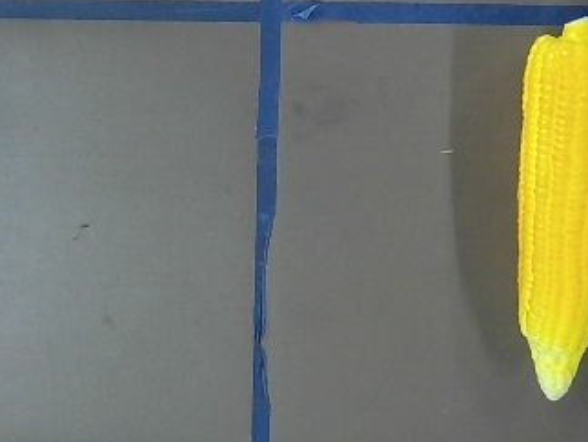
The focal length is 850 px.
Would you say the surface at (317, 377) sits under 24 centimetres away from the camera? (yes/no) no
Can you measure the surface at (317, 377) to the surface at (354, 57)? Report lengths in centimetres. 17.3 centimetres
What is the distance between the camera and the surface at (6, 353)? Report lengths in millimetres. 452 millimetres
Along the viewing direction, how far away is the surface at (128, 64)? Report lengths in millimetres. 413 millimetres
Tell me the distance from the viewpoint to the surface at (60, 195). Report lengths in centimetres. 43.0 centimetres
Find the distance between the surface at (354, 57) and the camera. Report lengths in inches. 16.4 inches
